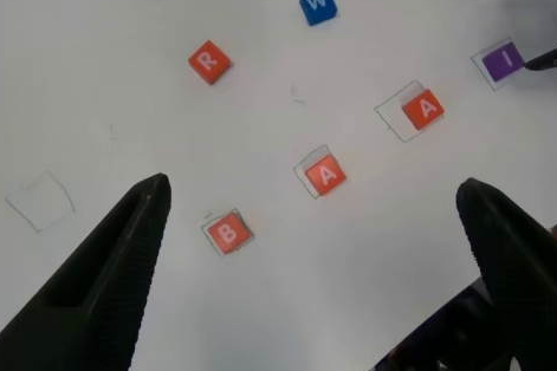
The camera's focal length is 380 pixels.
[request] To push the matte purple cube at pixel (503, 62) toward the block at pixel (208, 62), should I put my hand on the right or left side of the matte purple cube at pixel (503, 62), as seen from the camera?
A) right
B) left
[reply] A
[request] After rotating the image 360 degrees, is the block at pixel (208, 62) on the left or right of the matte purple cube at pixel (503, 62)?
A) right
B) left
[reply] B
